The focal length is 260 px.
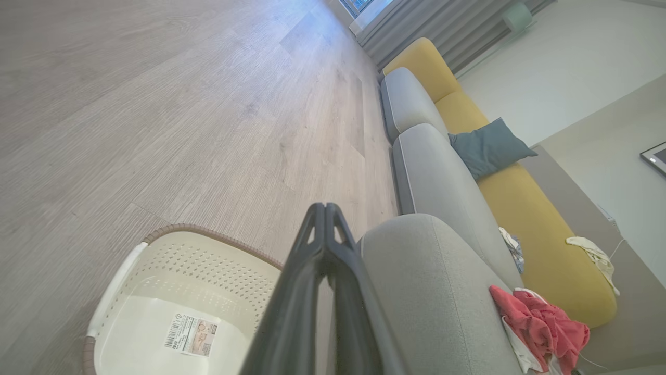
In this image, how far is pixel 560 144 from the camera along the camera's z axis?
6.403ft

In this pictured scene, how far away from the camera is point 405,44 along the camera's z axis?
10.522 feet

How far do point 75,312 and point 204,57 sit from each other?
0.812m

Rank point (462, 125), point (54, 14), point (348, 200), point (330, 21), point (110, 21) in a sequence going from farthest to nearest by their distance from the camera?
1. point (330, 21)
2. point (462, 125)
3. point (348, 200)
4. point (110, 21)
5. point (54, 14)

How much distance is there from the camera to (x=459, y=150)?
6.011 feet

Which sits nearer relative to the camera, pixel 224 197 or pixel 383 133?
pixel 224 197

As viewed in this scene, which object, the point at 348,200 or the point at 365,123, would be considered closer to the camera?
the point at 348,200

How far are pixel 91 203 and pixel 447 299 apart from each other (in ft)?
2.272

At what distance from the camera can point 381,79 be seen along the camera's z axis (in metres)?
2.893

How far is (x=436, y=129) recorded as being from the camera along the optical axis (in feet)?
5.606

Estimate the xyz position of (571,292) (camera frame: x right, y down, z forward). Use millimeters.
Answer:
(1086, 513, 1081)

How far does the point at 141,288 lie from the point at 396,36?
3.571 meters

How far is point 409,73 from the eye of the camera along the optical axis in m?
2.422

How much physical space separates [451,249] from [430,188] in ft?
2.420

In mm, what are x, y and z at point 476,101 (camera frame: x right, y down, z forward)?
(1624, -864, 2773)

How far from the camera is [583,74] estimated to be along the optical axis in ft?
6.583

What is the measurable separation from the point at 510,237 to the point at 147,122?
1.532m

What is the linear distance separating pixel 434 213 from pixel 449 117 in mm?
1577

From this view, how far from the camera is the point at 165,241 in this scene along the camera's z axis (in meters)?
0.384

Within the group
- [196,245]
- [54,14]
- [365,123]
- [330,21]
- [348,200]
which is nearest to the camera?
[196,245]

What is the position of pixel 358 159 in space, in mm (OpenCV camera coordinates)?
(153, -109, 1378)

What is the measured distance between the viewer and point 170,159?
0.590 m

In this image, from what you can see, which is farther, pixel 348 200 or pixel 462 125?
pixel 462 125
